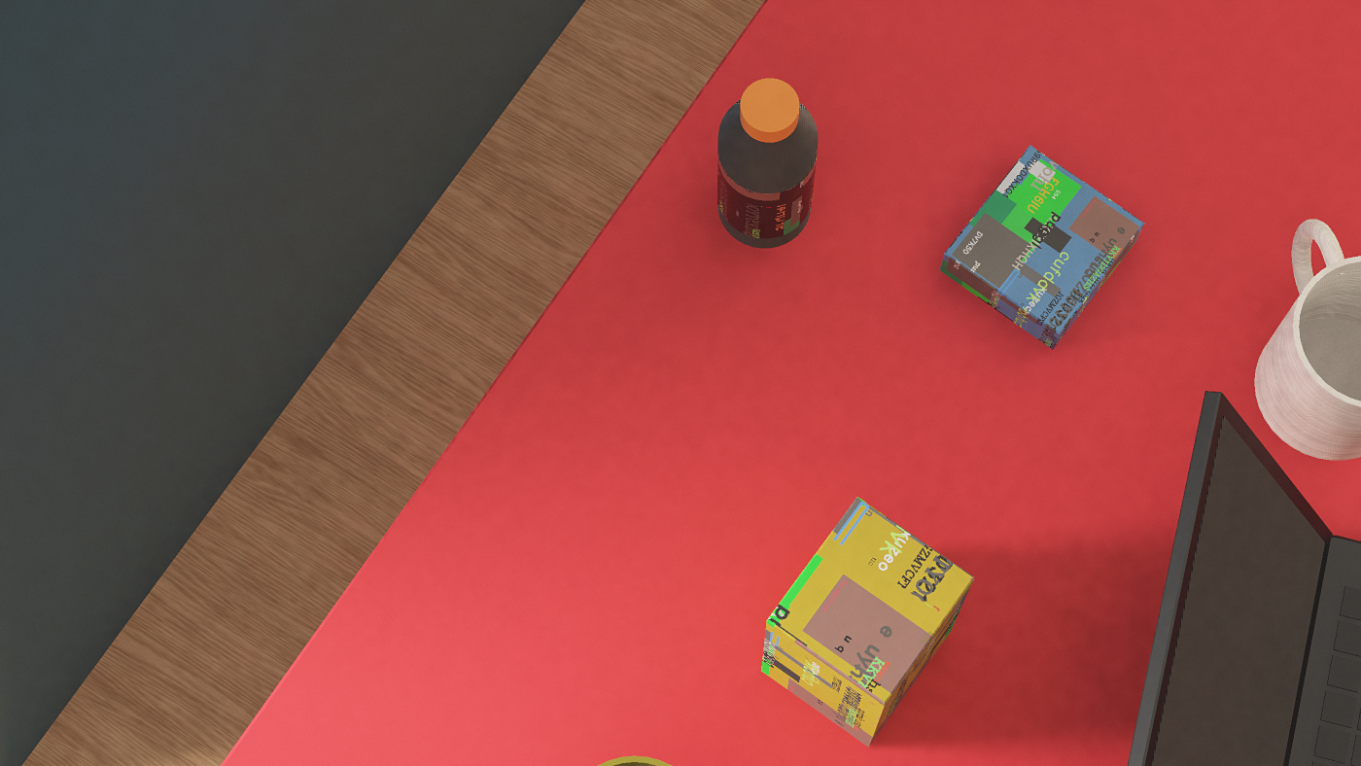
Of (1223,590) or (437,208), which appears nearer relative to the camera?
(1223,590)

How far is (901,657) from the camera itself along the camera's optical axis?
1.14m

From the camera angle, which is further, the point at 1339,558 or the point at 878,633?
the point at 1339,558

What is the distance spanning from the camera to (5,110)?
4.599 ft

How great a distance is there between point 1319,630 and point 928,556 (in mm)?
240

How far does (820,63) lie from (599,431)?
25.1 cm

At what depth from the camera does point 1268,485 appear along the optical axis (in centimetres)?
117.8

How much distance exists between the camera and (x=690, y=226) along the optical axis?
1.34 m

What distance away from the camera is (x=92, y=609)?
6.490ft

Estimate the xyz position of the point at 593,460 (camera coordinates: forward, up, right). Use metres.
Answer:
(1.299, -0.042, -0.047)

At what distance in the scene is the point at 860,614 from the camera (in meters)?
1.15

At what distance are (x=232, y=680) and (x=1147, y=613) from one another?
1013 millimetres

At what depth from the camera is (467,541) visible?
4.218 feet

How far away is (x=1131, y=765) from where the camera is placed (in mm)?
1066

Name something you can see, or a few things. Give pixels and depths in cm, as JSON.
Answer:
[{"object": "bottle", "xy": [766, 165], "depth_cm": 124.0}]

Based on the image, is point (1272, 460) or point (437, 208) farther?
point (437, 208)

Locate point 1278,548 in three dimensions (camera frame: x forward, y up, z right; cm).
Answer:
(119.7, -8.3, 29.8)

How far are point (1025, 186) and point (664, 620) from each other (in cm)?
30.9
